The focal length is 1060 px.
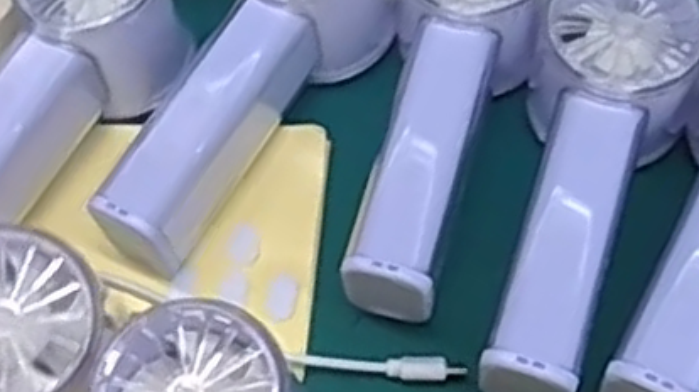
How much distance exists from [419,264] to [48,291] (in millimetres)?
114

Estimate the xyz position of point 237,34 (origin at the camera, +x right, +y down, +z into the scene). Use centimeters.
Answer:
(-4.0, -5.8, 38.3)

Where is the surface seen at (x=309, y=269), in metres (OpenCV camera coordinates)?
(-0.014, 0.026, 0.378)

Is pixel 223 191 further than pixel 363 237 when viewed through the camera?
Yes

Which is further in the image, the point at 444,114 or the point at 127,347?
the point at 444,114

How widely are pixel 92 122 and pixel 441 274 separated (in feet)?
0.468

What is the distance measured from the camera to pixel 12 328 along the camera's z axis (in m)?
0.309

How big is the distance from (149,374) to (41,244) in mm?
53

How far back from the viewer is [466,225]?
0.383 m

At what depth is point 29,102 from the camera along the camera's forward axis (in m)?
0.372

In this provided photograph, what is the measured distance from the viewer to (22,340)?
0.311m

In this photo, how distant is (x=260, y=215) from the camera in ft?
1.277

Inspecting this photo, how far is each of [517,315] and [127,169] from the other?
0.139m

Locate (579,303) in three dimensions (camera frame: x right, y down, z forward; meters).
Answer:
(0.071, 0.033, 0.330)

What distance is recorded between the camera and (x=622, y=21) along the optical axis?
0.361m

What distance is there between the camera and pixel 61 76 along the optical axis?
0.378 m

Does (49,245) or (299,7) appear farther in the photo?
(299,7)

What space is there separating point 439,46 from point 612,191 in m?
0.079

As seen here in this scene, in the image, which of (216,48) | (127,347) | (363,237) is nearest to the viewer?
(127,347)

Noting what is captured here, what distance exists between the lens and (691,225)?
13.36 inches

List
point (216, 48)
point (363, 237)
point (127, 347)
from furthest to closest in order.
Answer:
1. point (216, 48)
2. point (363, 237)
3. point (127, 347)

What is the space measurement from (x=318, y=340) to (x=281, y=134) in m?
0.082

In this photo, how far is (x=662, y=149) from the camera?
1.276 feet
